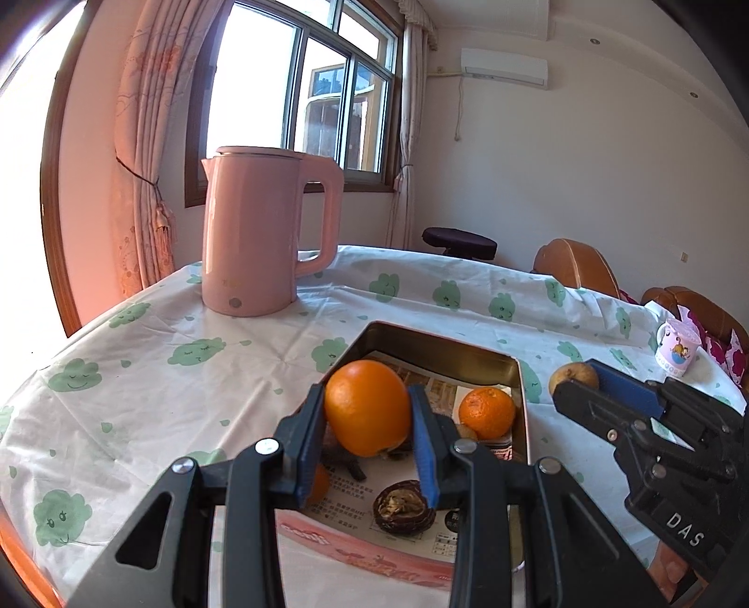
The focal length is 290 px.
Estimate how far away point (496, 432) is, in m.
0.191
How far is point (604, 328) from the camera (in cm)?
38.4
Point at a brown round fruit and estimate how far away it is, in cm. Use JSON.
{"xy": [581, 372], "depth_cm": 11.2}
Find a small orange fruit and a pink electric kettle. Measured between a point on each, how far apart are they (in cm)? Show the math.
Small orange fruit: pixel (368, 406), depth ≈ 9.9 cm
Pink electric kettle: pixel (253, 267), depth ≈ 33.0 cm
Difference in the image plane ≈ 17.0 cm
Depth difference = 33.0 - 9.9 = 23.1 cm
Total distance = √(difference in the image plane² + depth difference²) = √(17.0² + 23.1²) = 28.7 cm
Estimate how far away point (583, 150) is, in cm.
157.8
